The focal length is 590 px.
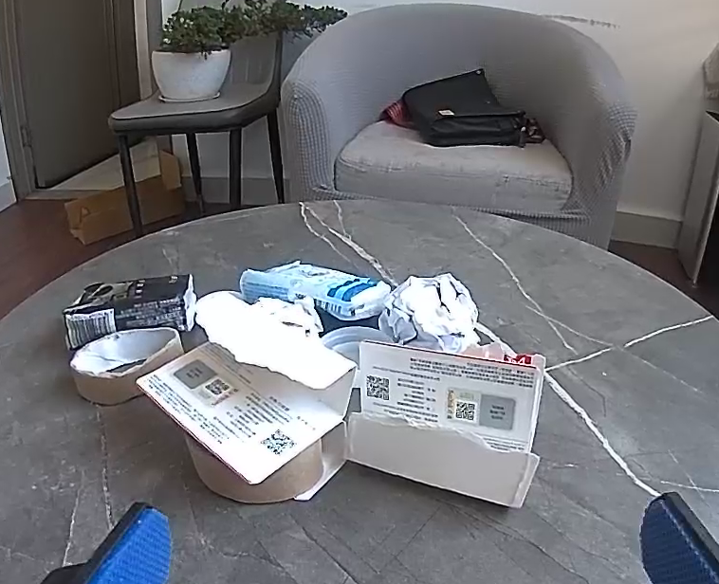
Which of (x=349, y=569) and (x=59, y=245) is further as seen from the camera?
(x=59, y=245)

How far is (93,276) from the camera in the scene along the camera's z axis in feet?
1.299

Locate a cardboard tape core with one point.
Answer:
(120, 363)

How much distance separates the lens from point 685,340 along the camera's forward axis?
31.1cm

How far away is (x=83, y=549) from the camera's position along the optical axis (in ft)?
0.636

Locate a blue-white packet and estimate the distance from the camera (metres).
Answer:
[315, 287], 0.305 metres

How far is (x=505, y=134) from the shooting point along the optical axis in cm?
125.4

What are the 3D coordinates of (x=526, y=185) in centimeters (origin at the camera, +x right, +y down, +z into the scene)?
(32.5, -21.3, 109.9)

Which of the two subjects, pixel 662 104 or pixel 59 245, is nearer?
pixel 662 104

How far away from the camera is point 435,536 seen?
20.3 centimetres

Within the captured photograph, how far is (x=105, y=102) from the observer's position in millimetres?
2602

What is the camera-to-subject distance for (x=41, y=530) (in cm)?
20.0

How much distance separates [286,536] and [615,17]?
166.3 centimetres

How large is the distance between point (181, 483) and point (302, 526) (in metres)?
0.057

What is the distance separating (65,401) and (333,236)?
0.236 metres

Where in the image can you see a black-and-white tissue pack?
(130, 306)

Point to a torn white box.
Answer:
(443, 425)

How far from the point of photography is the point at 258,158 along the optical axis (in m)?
1.887

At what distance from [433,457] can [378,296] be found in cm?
12.4

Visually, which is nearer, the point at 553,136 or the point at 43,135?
the point at 553,136

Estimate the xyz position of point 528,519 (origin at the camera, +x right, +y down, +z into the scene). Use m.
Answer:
(0.065, 0.088, 0.207)
